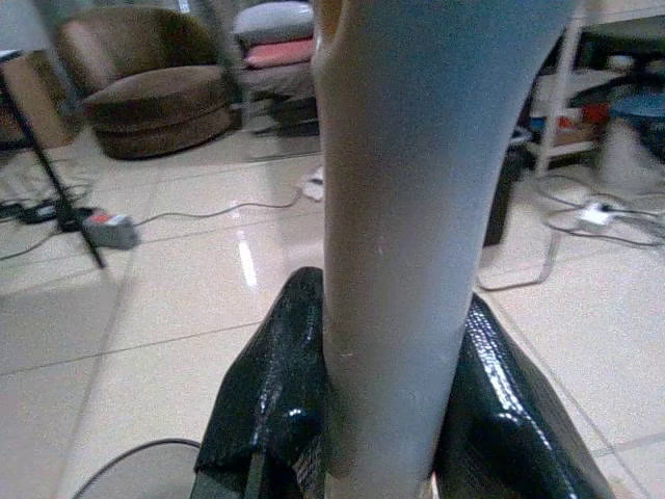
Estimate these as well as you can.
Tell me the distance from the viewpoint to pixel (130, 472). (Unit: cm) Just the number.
58
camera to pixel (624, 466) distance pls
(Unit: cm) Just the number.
76
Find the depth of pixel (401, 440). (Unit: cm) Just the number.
6
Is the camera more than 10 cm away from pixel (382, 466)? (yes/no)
no
